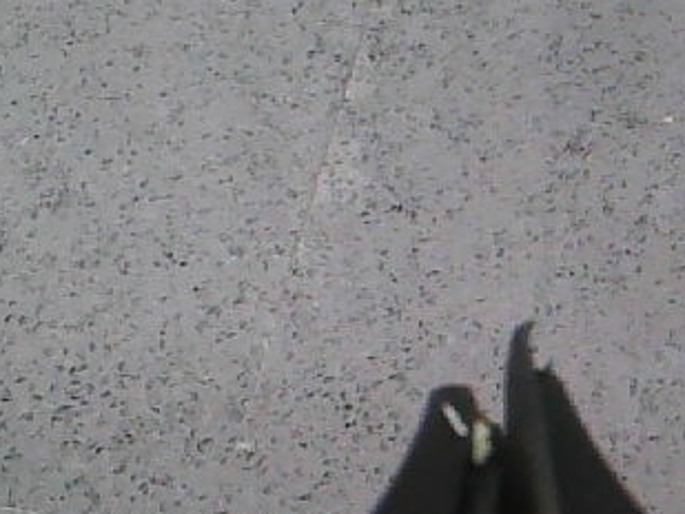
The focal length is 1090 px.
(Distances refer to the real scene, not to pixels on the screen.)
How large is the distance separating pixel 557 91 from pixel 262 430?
150mm

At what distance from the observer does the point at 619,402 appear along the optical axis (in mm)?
313

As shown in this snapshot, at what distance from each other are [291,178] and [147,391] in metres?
0.082

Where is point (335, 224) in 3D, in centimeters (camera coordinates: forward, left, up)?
(35.5, 0.2, 1.0)

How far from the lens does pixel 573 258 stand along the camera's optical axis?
33.7 cm

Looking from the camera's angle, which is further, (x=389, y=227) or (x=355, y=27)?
(x=355, y=27)

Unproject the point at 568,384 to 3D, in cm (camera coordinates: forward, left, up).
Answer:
(31.8, -6.6, -3.7)

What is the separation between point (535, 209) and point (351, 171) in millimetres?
63

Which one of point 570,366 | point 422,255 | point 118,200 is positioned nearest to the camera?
point 570,366

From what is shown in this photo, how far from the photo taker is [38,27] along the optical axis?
41.8 cm

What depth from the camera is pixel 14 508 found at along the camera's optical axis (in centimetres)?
32.7

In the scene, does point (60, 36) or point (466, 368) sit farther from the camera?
point (60, 36)

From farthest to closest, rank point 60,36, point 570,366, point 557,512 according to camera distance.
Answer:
1. point 60,36
2. point 570,366
3. point 557,512

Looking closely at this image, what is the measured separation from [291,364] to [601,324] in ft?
0.308

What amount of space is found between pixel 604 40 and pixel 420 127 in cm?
7.5

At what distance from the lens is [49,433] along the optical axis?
1.103 feet

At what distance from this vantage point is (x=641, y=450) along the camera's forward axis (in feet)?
1.003

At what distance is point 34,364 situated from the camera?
1.143 feet

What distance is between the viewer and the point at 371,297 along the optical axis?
341mm

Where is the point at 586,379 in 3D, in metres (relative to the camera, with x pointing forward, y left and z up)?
(0.318, -0.071, -0.036)

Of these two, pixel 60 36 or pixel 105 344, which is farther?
pixel 60 36

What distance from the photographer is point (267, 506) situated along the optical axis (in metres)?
0.315
